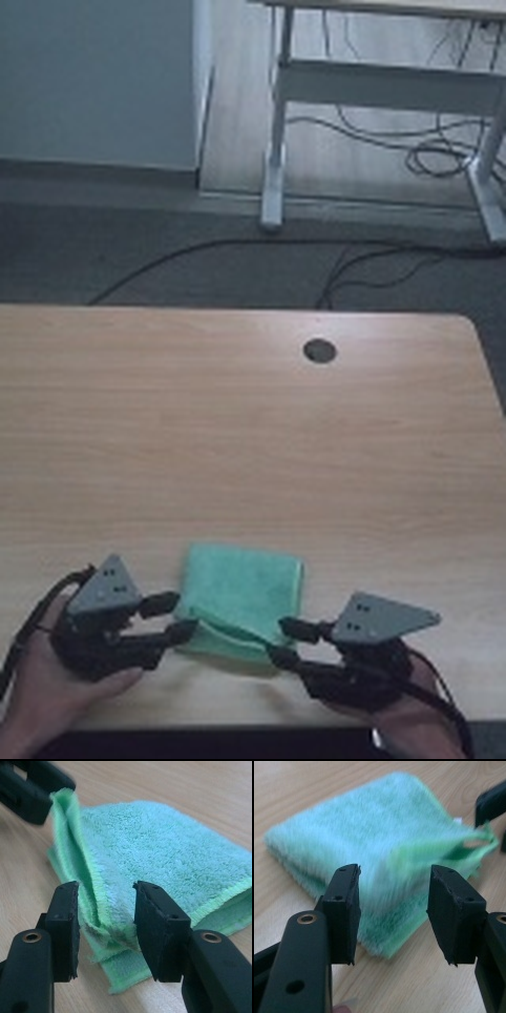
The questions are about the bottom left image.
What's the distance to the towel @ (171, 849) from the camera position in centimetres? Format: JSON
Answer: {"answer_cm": 16.6}
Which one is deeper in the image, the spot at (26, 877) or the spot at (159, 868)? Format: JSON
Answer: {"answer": "spot at (26, 877)"}
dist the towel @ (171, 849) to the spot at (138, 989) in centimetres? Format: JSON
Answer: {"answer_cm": 9.4}
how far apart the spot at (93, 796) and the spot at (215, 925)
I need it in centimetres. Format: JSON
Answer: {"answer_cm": 21.5}
